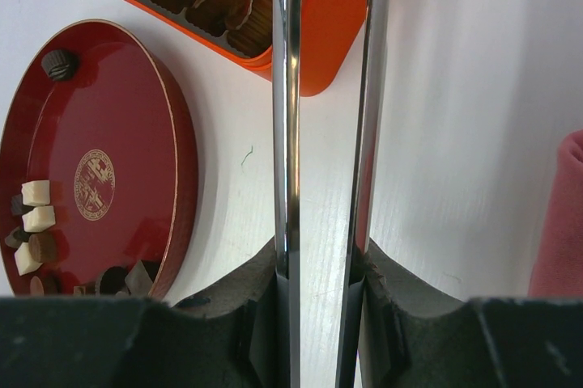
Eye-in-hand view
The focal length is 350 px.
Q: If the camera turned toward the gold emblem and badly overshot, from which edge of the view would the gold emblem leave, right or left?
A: right
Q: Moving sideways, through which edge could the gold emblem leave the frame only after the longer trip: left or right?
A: right
